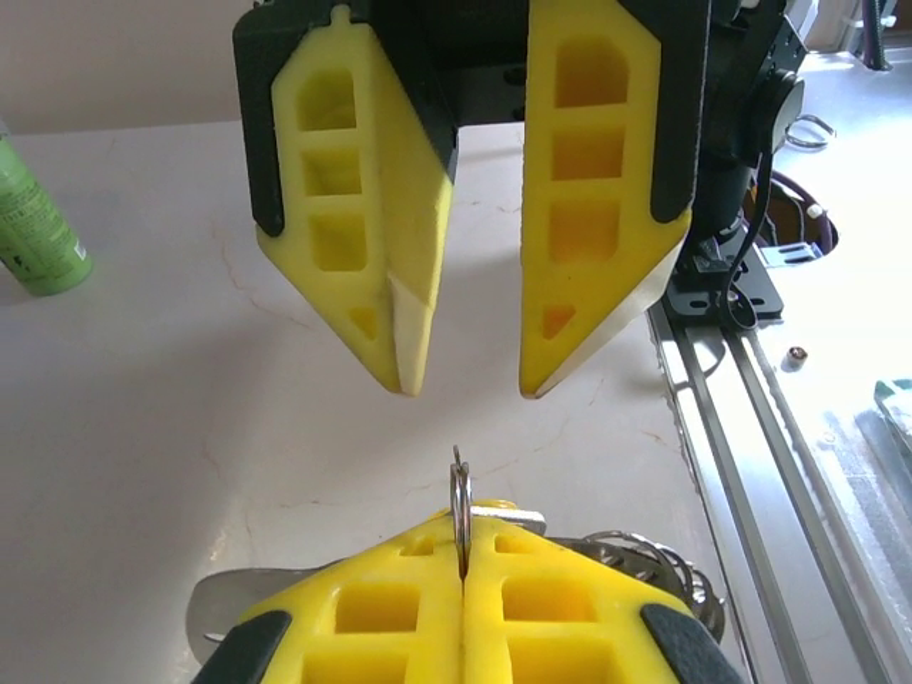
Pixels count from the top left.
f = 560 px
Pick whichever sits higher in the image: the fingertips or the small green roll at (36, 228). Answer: the small green roll at (36, 228)
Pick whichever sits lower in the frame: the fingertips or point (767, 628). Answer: point (767, 628)
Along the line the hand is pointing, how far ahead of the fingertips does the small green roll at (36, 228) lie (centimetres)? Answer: 31.0
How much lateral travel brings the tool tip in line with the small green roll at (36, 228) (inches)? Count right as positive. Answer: -11.7
